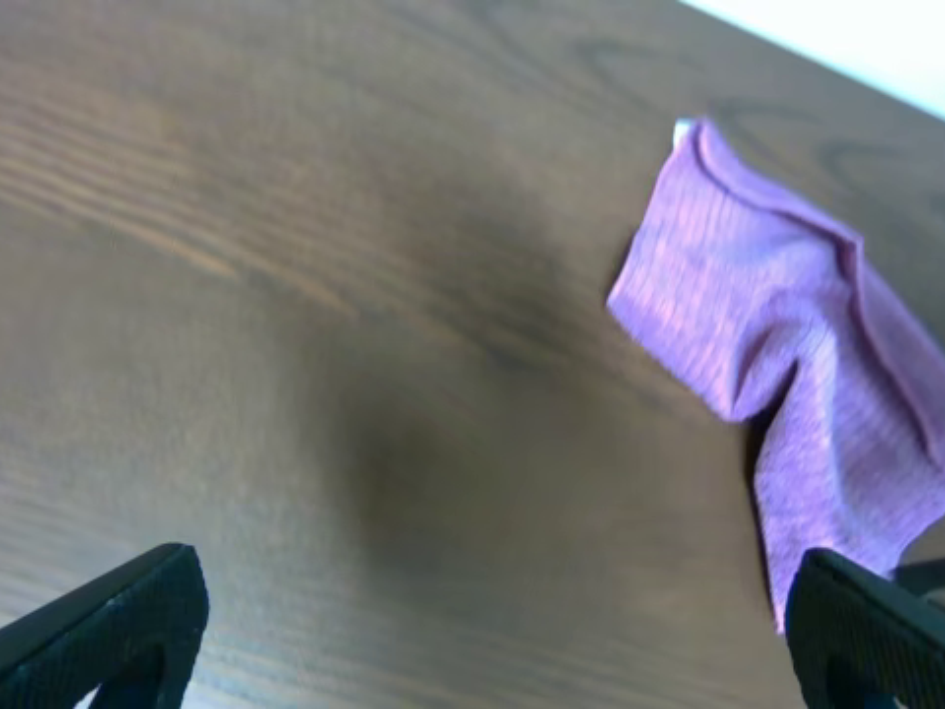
Does the violet cloth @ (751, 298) lie on the left-hand or right-hand side of the gripper?
Answer:
right
What's the distance from my viewpoint to the violet cloth? Report lengths in cm.
Answer:
39.8
